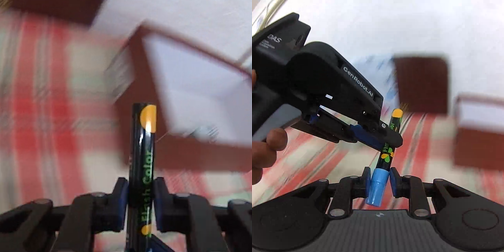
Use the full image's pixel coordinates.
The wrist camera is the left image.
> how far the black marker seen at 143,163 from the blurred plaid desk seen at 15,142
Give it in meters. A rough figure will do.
Approximately 0.20 m.
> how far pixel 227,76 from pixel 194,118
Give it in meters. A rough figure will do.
Approximately 0.12 m.
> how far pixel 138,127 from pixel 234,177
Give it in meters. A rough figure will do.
Approximately 0.38 m.
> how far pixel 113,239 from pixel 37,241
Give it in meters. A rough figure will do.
Approximately 0.21 m.
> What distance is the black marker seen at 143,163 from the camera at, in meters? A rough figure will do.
That's 0.13 m.
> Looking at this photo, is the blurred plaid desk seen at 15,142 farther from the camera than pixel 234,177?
no
